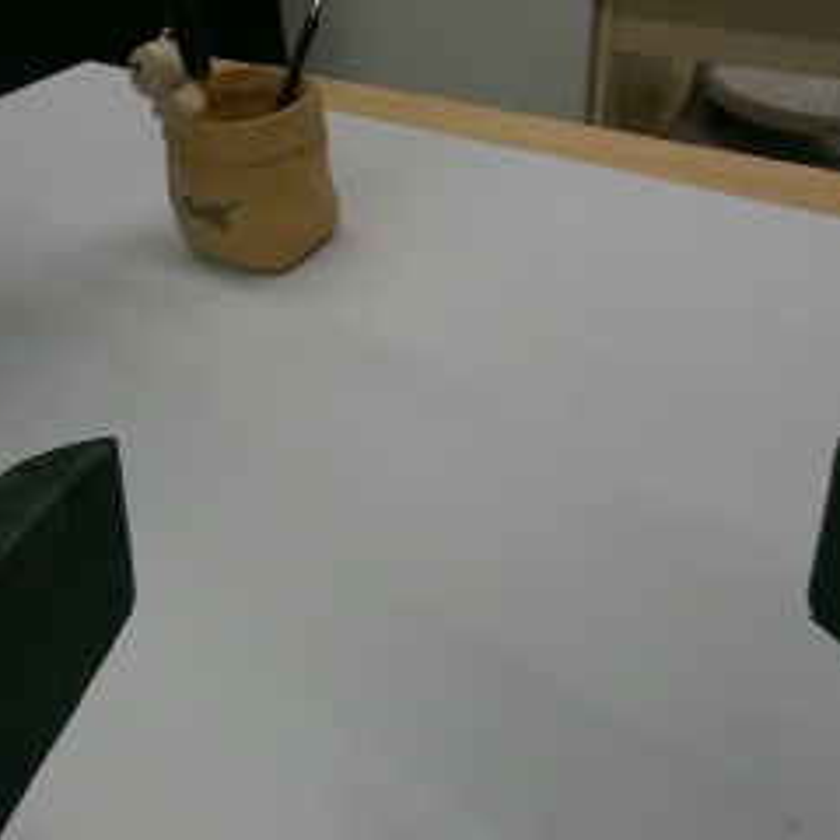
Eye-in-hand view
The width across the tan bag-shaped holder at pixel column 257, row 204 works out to 78 mm.
